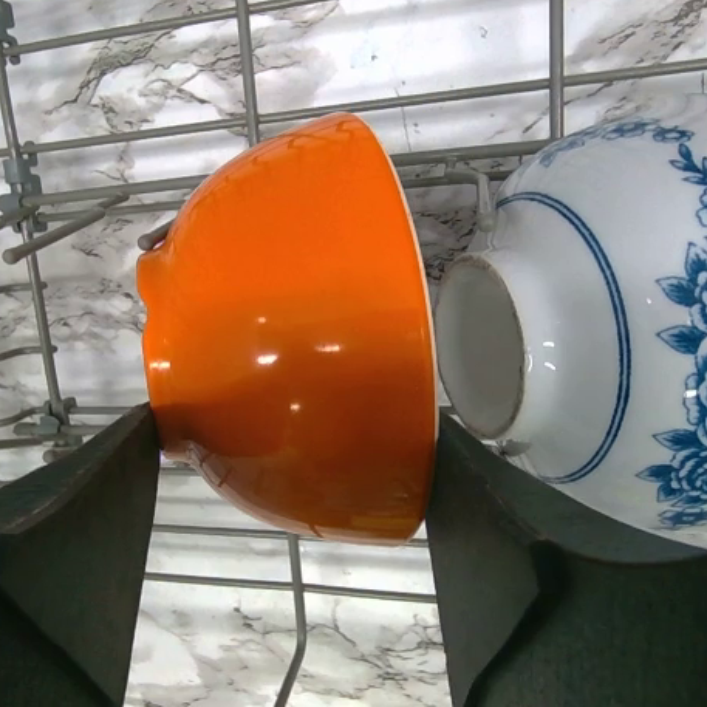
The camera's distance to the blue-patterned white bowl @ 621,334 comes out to twelve centimetres.
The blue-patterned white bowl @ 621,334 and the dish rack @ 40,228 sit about twenty-four centimetres from each other.
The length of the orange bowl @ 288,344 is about nine centimetres.
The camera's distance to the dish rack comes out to twenty-seven centimetres.
